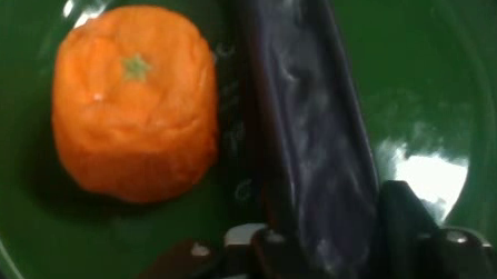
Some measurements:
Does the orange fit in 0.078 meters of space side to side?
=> Yep.
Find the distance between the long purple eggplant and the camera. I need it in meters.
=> 0.18
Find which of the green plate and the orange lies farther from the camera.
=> green plate
